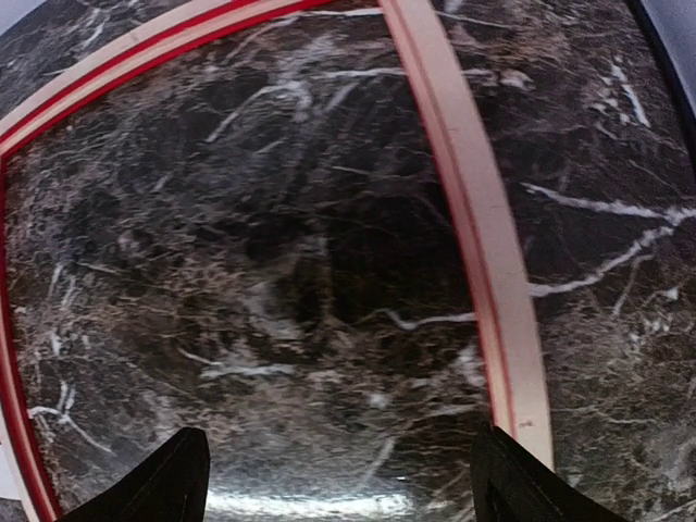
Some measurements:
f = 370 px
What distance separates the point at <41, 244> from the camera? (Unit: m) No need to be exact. 0.19
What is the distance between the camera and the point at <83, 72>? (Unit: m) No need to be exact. 0.18
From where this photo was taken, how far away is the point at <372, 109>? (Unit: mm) 166
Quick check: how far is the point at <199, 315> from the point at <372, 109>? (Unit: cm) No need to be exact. 13
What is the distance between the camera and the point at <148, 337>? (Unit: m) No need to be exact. 0.17
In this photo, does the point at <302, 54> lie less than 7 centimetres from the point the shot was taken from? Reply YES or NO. NO.
